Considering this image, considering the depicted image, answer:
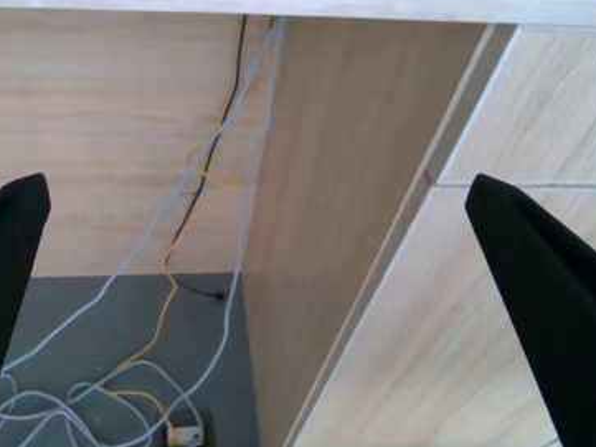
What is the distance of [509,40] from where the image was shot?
341 millimetres

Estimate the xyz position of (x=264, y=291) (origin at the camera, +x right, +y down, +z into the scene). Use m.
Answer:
(-0.061, 0.132, 1.057)

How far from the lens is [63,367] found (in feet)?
3.72

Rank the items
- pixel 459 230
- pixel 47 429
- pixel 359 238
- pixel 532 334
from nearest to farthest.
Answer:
pixel 532 334
pixel 459 230
pixel 359 238
pixel 47 429

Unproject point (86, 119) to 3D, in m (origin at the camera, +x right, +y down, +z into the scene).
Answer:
(-0.376, -0.185, 0.947)

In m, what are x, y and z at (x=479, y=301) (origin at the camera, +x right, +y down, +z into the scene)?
(0.182, 0.079, 0.584)

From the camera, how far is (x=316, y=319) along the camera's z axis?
72.4 cm

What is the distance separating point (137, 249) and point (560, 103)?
101.0 cm

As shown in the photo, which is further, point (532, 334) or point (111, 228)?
point (111, 228)

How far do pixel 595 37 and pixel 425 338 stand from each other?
37.4 centimetres

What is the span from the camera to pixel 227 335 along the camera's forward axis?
4.077 feet

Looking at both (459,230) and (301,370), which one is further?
(301,370)

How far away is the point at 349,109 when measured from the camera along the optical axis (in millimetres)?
605

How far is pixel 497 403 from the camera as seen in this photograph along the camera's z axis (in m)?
0.83

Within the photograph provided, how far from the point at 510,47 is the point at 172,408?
0.99 metres

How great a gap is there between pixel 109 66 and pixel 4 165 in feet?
1.04

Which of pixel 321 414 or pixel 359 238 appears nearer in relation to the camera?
pixel 359 238

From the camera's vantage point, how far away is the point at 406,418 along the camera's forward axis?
821mm

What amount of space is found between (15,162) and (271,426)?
27.23 inches

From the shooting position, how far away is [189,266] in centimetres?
130.5

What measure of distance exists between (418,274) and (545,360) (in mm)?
427

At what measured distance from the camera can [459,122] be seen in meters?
0.39

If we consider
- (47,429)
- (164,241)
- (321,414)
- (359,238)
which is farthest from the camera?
(164,241)
